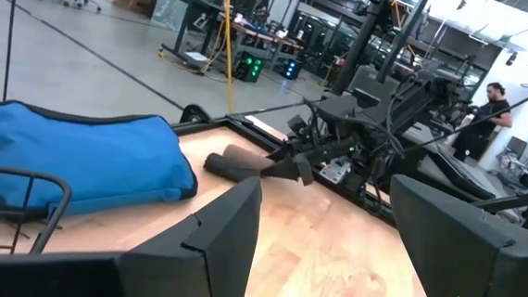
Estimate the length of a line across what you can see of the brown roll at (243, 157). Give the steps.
Physical size ≈ 9.8 cm
Endpoints: (225, 150), (267, 167)
Size in pixels = √((267 − 225)² + (167 − 150)²) = 45 px
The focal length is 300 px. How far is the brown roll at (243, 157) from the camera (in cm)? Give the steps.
Depth = focal length × physical size ÷ size in pixels = 300 × 9.8 ÷ 45 = 65.3 cm
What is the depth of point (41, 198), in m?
0.308
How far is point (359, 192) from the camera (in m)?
0.736
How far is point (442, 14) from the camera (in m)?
4.836
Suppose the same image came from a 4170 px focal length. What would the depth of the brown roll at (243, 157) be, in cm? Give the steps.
Depth = focal length × physical size ÷ size in pixels = 4170 × 9.8 ÷ 45 = 908.1 cm
